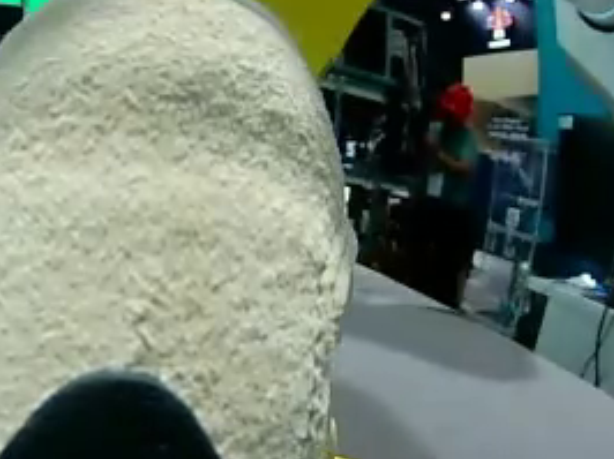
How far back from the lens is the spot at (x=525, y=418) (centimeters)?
Roughly 24.7 centimeters

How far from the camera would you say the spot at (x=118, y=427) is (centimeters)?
Roughly 5.0 centimeters

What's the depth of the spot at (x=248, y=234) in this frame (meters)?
Roughly 0.068 meters

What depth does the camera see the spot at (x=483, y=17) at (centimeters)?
Roughly 504.7 centimeters

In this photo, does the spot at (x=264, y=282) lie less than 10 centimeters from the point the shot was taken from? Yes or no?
Yes

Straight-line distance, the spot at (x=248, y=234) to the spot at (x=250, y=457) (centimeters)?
Roughly 3.0 centimeters

